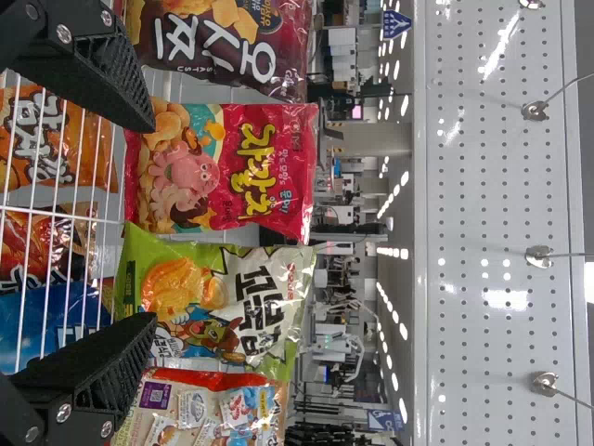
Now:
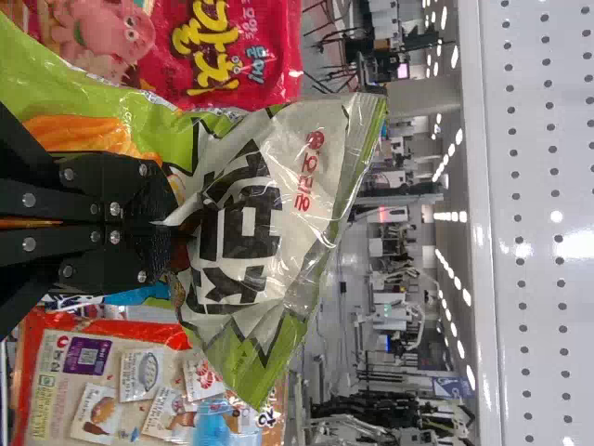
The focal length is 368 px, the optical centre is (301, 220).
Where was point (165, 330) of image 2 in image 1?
[207, 376]
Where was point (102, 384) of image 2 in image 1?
[166, 416]
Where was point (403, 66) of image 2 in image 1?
[357, 107]
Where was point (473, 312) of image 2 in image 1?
[411, 371]
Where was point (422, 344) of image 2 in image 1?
[360, 376]
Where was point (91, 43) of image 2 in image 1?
[176, 179]
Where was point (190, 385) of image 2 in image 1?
[225, 417]
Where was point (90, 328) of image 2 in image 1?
[156, 374]
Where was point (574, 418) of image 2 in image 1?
[464, 438]
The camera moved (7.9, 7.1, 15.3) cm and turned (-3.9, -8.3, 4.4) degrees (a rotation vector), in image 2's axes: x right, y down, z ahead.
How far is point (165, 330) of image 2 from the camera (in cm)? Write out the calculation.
In image 1: (207, 376)
Lens distortion: small
Corrected for the turn = (207, 376) rotated by (3.9, 8.3, -4.4) degrees = (274, 348)
Disparity in x = 274 − 165 = 109 px
Pixels from centre = 274 − 301 = -27 px
Depth = (focal length × move right − pixels from centre × move ahead) ÷ disparity = (368 × 7.9 − (-27) × 15.3) ÷ 109 = (2907.2 − (-413.1)) ÷ 109 = 3320.3 ÷ 109 = 30.5 cm
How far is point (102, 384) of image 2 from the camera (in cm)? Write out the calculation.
In image 1: (166, 416)
Lens distortion: small
Corrected for the turn = (166, 416) rotated by (3.9, 8.3, -4.4) degrees = (240, 385)
Disparity in x = 240 − 102 = 138 px
Pixels from centre = 240 − 301 = -61 px
Depth = (focal length × move right − pixels from centre × move ahead) ÷ disparity = (368 × 7.9 − (-61) × 15.3) ÷ 138 = (2907.2 − (-933.3)) ÷ 138 = 3840.5 ÷ 138 = 27.8 cm
